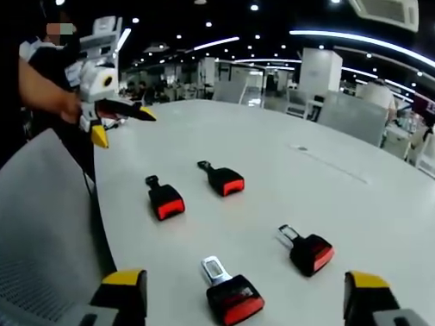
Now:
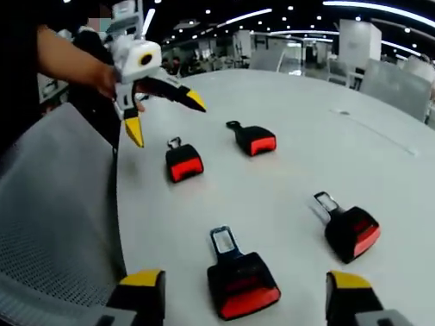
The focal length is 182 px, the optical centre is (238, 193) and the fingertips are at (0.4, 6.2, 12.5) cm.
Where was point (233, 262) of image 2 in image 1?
[225, 283]
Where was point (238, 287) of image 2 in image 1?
[232, 300]
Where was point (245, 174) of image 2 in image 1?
[219, 213]
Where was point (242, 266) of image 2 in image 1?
[233, 284]
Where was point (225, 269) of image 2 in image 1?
[220, 288]
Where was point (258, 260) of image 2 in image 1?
[244, 280]
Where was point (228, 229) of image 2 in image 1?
[216, 259]
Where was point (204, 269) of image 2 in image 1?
[203, 292]
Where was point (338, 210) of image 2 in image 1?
[298, 238]
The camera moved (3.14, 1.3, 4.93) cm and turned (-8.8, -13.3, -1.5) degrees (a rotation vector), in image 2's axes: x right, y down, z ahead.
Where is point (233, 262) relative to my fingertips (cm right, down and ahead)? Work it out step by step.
In image 1: (225, 283)
Lens distortion: small
With the camera's turn undone = (225, 283) rotated by (8.8, 13.3, 1.5) degrees = (265, 251)
Shift in x = 265 − 233 = 32 px
Pixels from centre = 265 − 238 = 27 px
Depth = (focal length × move right − pixels from centre × move ahead) ÷ shift = (182 × 3.14 − 27 × 4.93) ÷ 32 = (571.48 − 133.11) ÷ 32 = 438.37 ÷ 32 = 13.7 cm
Right of the camera ≈ -0.4 cm
Down from the camera ≈ 5.4 cm
Offset = (right, down, depth) − fingertips = (-0.4, 5.4, 13.7) − (0.4, 6.2, 12.5) = (-0.8, -0.8, 1.2) cm
Is that point where the fingertips would close? maybe
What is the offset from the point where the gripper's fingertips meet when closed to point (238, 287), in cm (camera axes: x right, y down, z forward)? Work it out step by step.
In image 1: (232, 300)
Lens distortion: significant, but it mostly cancels in the depth
With the camera's turn undone = (232, 300) rotated by (8.8, 13.3, 1.5) degrees = (271, 267)
Shift in x = 271 − 238 = 33 px
Pixels from centre = 271 − 238 = 33 px
Depth = (focal length × move right − pixels from centre × move ahead) ÷ shift = (182 × 3.14 − 33 × 4.93) ÷ 33 = (571.48 − 162.69) ÷ 33 = 408.79 ÷ 33 = 12.4 cm
Right of the camera ≈ 0.0 cm
Down from the camera ≈ 7.1 cm
Offset = (right, down, depth) − fingertips = (0.0, 7.1, 12.4) − (0.4, 6.2, 12.5) = (-0.4, 0.9, -0.1) cm
Is that point where the fingertips would close? yes
